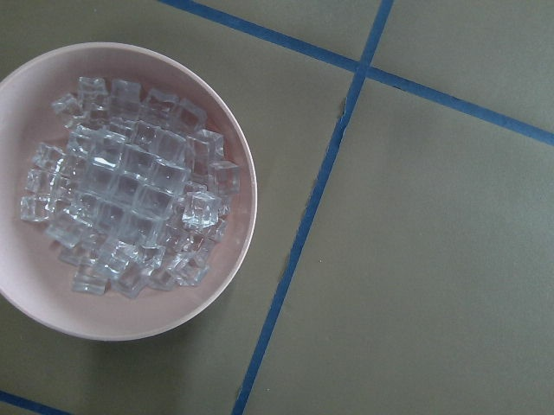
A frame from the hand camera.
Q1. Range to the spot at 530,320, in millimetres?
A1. About 379 millimetres

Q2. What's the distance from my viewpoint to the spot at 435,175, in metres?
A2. About 0.366 metres

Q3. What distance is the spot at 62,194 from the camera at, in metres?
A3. About 0.319 metres

